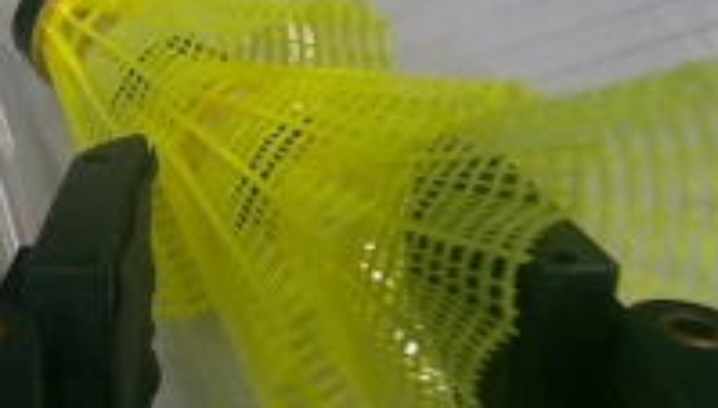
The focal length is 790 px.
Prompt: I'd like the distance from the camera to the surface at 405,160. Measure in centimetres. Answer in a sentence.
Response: The surface at 405,160 appears at a camera distance of 9.4 centimetres.

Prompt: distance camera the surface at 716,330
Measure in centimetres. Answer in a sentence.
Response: The distance between the lens and the surface at 716,330 is 7.6 centimetres.

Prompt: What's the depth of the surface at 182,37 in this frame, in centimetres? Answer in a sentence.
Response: The range from the camera to the surface at 182,37 is 12.4 centimetres.

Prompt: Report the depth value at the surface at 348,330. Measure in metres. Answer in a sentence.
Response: The range from the camera to the surface at 348,330 is 0.095 metres.

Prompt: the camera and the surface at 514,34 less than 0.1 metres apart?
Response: No

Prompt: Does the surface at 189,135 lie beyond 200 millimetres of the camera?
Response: No

